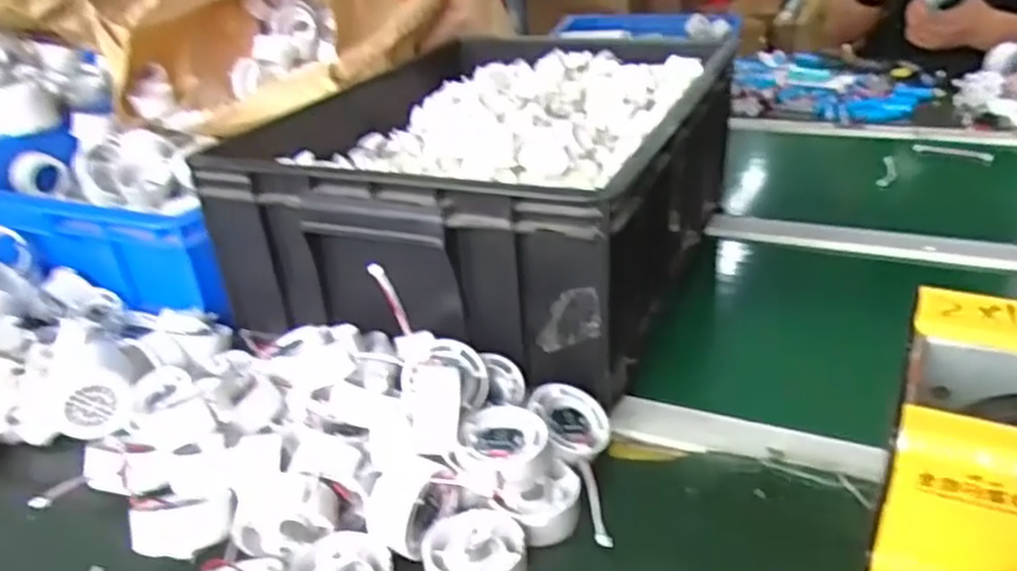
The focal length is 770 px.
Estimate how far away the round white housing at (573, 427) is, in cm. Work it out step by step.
Opposite edges: (540, 385), (594, 459)
Physical span ≈ 6.0 cm
Span in the image = √((594 - 540)² + (459 - 385)²) = 92 px
Depth = focal length × physical span / span in the image = 770 × 6.0 / 92 = 50.2 cm
